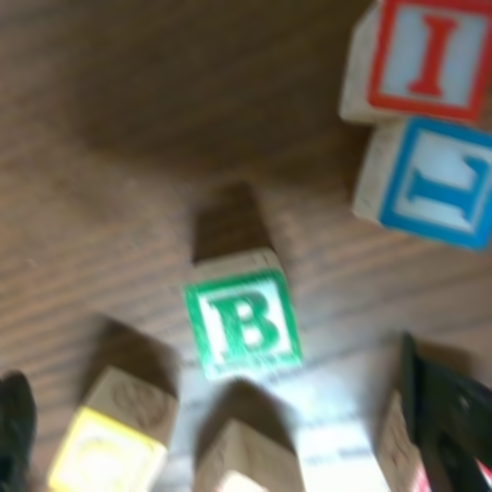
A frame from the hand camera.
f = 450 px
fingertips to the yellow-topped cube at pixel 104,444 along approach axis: 3 cm
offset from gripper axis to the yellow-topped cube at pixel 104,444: 3 cm to the left; 4 cm down
